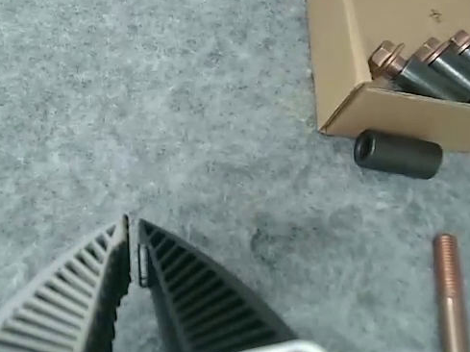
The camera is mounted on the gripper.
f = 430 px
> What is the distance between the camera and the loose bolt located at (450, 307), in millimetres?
168 mm
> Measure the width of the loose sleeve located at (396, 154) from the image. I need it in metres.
0.017 m
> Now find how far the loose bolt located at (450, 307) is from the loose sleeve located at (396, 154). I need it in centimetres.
6.5 cm
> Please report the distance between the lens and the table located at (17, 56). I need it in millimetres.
206 mm
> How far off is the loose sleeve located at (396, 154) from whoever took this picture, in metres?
0.191 m
